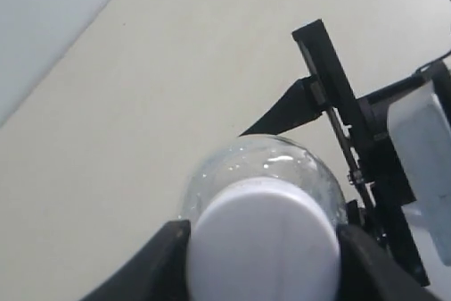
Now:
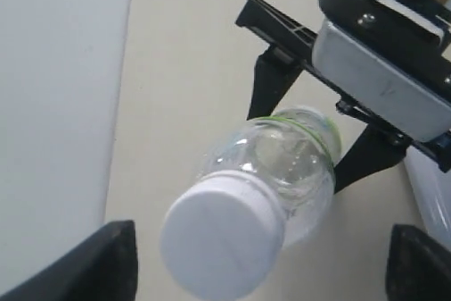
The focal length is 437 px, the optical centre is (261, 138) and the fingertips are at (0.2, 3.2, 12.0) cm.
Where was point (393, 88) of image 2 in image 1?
out of view
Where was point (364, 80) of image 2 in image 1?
[436, 173]
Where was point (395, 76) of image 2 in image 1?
out of view
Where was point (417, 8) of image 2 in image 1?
out of view
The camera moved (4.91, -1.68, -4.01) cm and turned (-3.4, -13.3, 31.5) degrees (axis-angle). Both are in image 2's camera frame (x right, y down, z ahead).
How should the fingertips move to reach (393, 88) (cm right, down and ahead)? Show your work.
In image 1: out of view, so can't triangulate
Estimated depth ≈ 18.1 cm
Right of the camera = (x − centre x) × depth ÷ focal length = (393 − 261) × 18.1 ÷ 437 = 5.5 cm
Down from the camera = (y − centre y) × depth ÷ focal length = (88 − 138) × 18.1 ÷ 437 = -2.1 cm
From the fingertips = (right, down, depth) − fingertips = (5.5, -2.1, 18.1) − (0.2, 3.2, 12.0) = (5.3, -5.3, 6.1) cm
Between the fingers? no
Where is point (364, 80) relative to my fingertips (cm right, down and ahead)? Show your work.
In image 1: (436, 173)
Lens distortion: small
Without the rotation = (436, 173) rotated by (3.4, 13.3, -31.5) degrees = (548, 12)
Shift in x = 548 − 364 = 184 px
Pixels from centre = 548 − 261 = 287 px
Depth = (focal length × move right − pixels from centre × move ahead) ÷ shift = (437 × 4.91 − 287 × (-4.01)) ÷ 184 = (2145.67 − (-1150.87)) ÷ 184 = 3296.54 ÷ 184 = 17.9 cm
Right of the camera = (x − centre x) × depth ÷ focal length = (364 − 261) × 17.9 ÷ 437 = 4.2 cm
Down from the camera = (y − centre y) × depth ÷ focal length = (80 − 138) × 17.9 ÷ 437 = -2.4 cm
From the fingertips = (right, down, depth) − fingertips = (4.2, -2.4, 17.9) − (0.2, 3.2, 12.0) = (4.0, -5.6, 5.9) cm
Between the fingers? no
